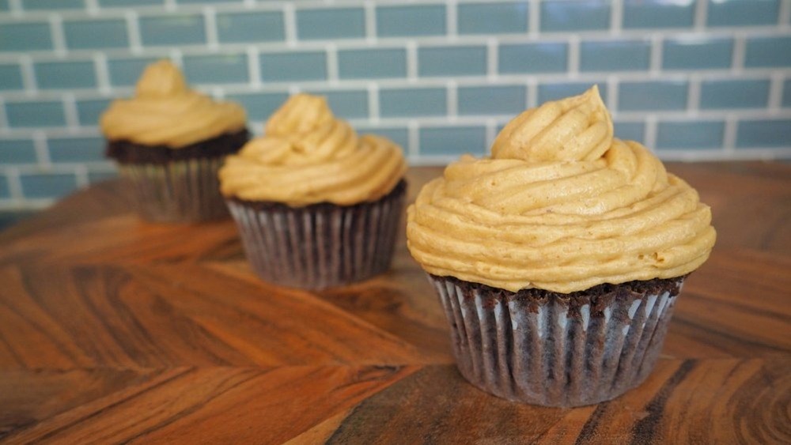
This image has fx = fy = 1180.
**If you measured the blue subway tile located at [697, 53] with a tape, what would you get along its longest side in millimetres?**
48 mm

